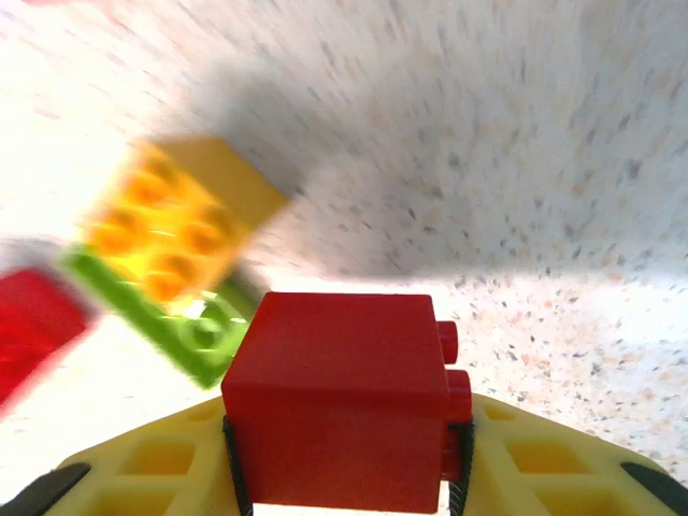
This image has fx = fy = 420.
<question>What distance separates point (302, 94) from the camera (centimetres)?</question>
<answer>12.1 centimetres</answer>
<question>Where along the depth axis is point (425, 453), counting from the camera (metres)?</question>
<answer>0.065 metres</answer>
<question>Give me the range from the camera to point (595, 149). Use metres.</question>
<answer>0.118 metres</answer>
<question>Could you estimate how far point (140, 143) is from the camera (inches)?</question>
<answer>5.1 inches</answer>
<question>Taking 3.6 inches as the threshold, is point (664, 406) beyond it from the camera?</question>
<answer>yes</answer>
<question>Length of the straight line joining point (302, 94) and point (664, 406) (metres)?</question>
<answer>0.157 metres</answer>
